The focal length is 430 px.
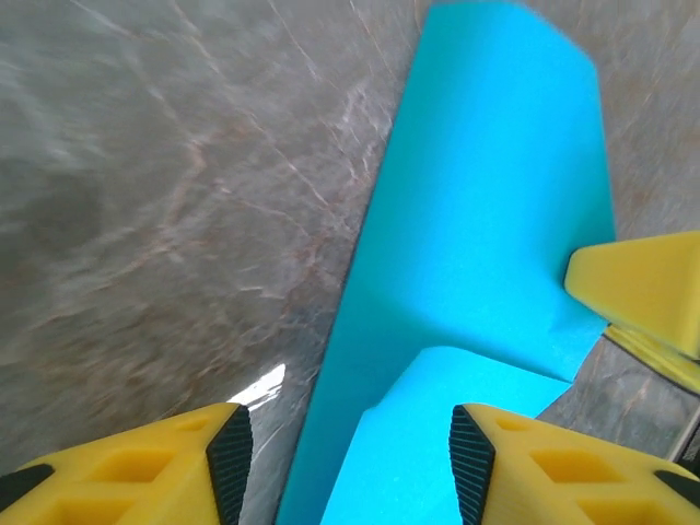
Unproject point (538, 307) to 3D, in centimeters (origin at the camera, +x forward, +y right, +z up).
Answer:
(14.9, 6.8, -1.5)

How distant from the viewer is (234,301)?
0.101m

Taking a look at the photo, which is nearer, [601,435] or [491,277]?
[491,277]

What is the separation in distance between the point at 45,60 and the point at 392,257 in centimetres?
8.9

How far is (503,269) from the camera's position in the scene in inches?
5.49

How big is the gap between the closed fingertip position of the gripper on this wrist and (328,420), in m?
0.019

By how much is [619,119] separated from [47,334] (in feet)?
0.842

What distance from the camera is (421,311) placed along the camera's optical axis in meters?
0.119

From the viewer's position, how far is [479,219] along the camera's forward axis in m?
0.132

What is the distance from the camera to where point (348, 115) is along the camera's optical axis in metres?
0.117

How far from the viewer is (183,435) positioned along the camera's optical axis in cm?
7.4

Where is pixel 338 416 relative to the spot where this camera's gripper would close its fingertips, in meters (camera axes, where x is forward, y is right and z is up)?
(0.016, -0.003, -0.004)

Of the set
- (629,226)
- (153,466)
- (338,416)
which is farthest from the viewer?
(629,226)

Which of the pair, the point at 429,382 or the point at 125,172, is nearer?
the point at 125,172

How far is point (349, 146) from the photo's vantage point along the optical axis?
11.8 cm

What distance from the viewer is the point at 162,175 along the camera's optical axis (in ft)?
0.293

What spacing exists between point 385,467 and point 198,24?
119mm

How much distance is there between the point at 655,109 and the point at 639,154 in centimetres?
3.4

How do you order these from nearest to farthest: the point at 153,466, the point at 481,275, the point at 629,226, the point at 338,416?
the point at 153,466, the point at 338,416, the point at 481,275, the point at 629,226

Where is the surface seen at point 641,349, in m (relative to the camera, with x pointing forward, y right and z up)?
(0.140, 0.098, -0.028)

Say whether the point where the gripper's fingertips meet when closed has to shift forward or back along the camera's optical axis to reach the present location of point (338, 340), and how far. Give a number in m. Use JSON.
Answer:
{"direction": "forward", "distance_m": 0.022}

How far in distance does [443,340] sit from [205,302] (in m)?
0.067

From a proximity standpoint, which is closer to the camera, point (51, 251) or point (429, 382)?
point (51, 251)

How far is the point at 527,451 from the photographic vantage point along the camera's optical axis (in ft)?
0.226

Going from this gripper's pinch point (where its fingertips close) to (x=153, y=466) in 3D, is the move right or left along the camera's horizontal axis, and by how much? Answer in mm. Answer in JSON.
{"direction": "left", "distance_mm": 33}

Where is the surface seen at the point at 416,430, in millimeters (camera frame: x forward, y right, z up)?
(120, 20, -47)

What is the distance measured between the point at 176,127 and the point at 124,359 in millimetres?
50
